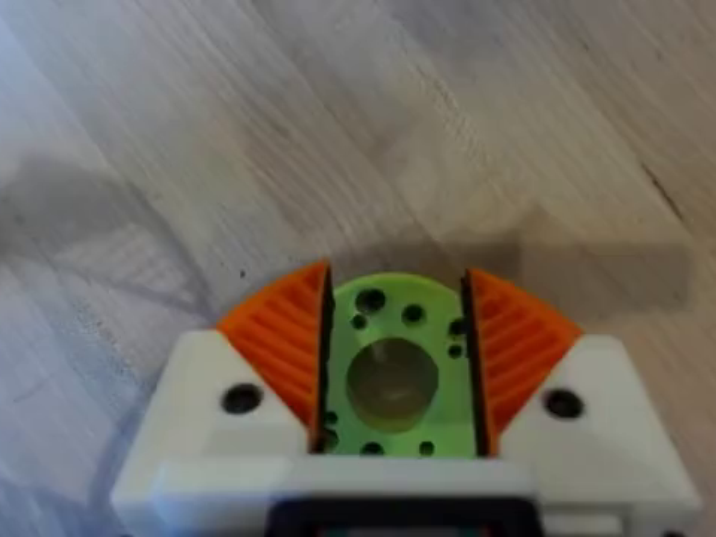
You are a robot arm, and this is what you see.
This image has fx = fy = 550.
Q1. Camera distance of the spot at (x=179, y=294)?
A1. Maybe 24.2 centimetres.

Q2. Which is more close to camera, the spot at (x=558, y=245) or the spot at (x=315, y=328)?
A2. That would be the spot at (x=315, y=328).

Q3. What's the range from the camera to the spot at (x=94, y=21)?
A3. Its depth is about 24.3 centimetres.

